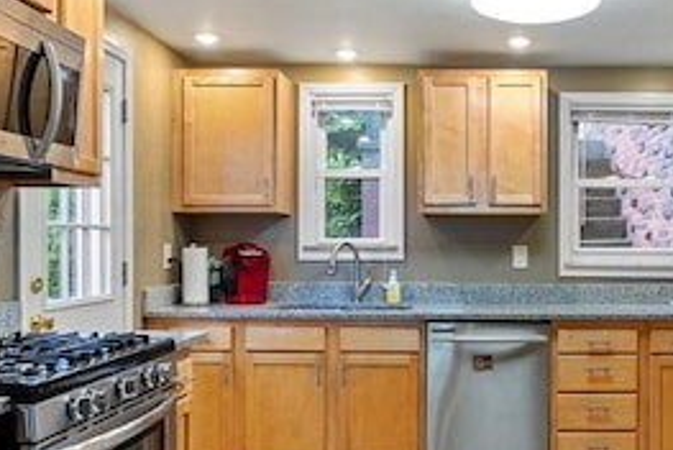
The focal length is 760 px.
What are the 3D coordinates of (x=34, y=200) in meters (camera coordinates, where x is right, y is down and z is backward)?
(-1.04, -0.08, -2.97)

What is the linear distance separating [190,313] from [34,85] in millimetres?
1868

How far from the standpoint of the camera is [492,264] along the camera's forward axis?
433 centimetres

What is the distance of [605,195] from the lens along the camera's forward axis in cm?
426

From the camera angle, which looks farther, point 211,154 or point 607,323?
point 211,154

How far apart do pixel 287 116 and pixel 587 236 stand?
1829 mm

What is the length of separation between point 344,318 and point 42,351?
189cm

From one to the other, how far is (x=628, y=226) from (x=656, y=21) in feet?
4.26

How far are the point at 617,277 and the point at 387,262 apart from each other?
4.39ft

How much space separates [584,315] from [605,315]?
10cm

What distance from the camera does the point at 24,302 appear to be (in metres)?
2.92

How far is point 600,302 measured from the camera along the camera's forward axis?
408 centimetres

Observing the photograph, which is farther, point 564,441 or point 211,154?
point 211,154

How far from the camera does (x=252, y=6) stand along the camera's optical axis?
3523 millimetres

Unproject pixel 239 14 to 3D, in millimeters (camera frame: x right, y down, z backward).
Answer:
(-411, -959, -3652)

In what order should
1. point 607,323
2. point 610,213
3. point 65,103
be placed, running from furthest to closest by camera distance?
point 610,213 → point 607,323 → point 65,103

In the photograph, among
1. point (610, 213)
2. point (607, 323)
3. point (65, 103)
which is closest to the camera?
point (65, 103)

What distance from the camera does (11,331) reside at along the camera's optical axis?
280 cm

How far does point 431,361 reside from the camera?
12.2ft

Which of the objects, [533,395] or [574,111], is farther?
[574,111]

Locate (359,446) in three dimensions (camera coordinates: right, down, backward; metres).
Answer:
(0.13, 1.10, -3.79)

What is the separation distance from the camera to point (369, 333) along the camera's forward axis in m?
3.81

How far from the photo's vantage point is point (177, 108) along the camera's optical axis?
14.2 ft
